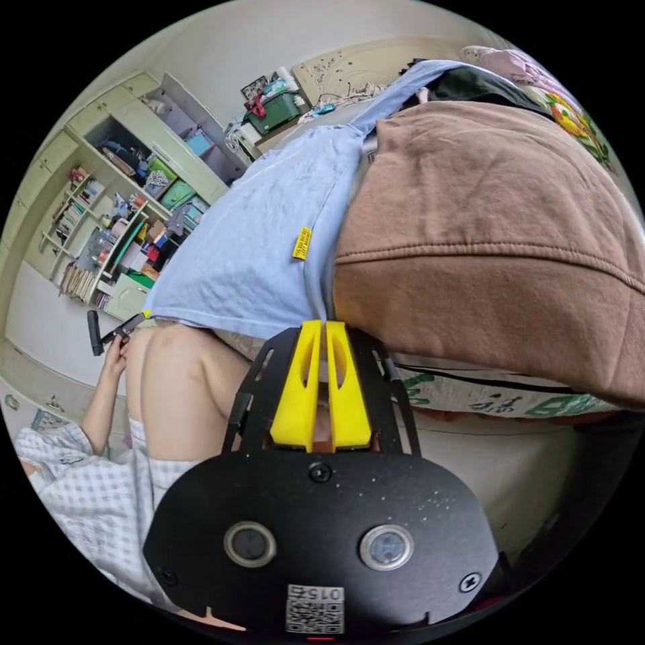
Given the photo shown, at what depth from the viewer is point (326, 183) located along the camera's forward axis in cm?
22.4

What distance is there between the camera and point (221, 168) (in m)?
1.999

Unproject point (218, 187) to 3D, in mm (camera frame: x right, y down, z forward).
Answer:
(-1393, -1867, 1924)

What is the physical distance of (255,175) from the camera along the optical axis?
47.2cm

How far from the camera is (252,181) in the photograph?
0.439 meters

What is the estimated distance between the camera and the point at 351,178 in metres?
0.219

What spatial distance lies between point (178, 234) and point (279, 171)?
159.6 centimetres

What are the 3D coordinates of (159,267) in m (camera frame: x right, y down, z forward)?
(-2.052, -0.741, 1.804)

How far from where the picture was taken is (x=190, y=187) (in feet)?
5.271

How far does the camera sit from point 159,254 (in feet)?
5.750

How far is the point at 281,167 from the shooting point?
369mm
